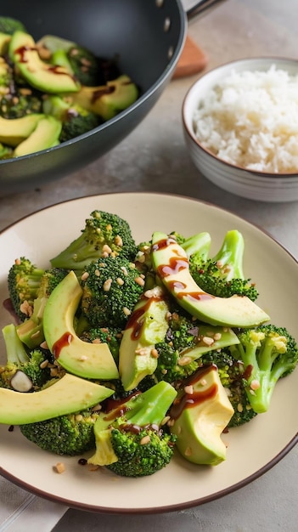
What is the distance between the broccoli floret at (136,433) and the avocado slice at (194,294), measured point to point? Report lengths in cm. Tell me briefly.
Answer: About 10.9 cm.
Looking at the broccoli floret at (136,433), how wide is it? Report lengths in cm. Tell me briefly.
Answer: Looks like 5.3 cm.
The broccoli floret at (136,433) is how far from the camera? Report lengths in cm. Tell me briefly.
Answer: 60.0 cm, roughly.
